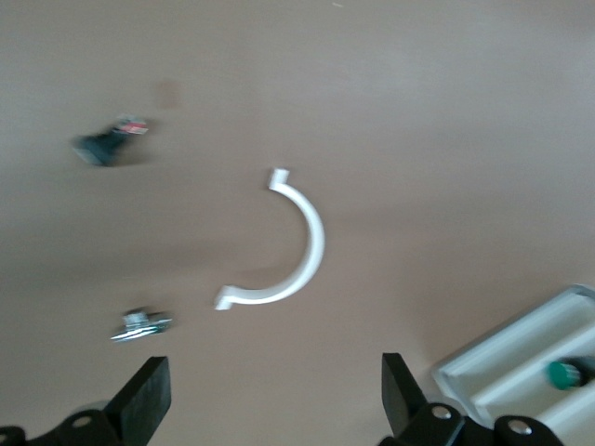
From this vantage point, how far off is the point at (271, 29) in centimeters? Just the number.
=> 40.4
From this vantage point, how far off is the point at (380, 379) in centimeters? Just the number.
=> 56.6
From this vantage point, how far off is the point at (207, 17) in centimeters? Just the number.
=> 38.8
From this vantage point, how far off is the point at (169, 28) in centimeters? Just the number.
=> 38.4
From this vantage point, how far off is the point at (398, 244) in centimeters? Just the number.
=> 50.7
